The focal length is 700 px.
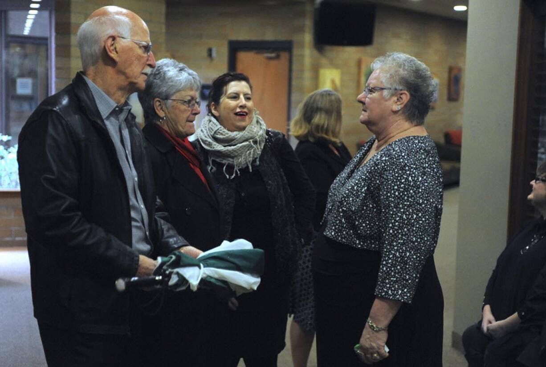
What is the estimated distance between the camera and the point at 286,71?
9.90 m

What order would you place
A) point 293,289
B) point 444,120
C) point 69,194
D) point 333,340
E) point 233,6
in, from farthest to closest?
point 444,120 > point 233,6 > point 293,289 > point 333,340 > point 69,194

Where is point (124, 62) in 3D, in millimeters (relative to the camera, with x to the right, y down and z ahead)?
(-403, -327, 1896)

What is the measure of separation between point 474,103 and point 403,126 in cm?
168

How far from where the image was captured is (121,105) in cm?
196

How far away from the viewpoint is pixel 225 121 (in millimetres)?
2955

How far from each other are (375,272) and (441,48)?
12003mm

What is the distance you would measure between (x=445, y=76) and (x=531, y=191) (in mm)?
10944

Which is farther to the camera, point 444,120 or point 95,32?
point 444,120

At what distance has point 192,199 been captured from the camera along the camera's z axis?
8.37 feet

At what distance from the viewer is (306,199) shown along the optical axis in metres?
3.16

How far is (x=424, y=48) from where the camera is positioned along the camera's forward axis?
12.9 meters

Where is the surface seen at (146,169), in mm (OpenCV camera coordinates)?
(-366, -41, 2016)

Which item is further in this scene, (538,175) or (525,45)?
(525,45)

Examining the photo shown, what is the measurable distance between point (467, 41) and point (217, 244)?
1.93 meters

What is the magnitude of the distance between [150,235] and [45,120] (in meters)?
0.47

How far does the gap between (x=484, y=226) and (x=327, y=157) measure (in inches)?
36.2

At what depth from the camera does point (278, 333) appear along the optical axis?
2.94 meters

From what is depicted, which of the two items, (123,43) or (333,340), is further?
(333,340)

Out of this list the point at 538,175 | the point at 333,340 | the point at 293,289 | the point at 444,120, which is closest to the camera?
the point at 333,340

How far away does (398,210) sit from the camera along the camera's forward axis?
2053 millimetres

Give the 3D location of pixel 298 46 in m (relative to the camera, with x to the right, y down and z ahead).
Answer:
(0.35, -1.89, 9.65)

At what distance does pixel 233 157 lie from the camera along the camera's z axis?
9.38ft
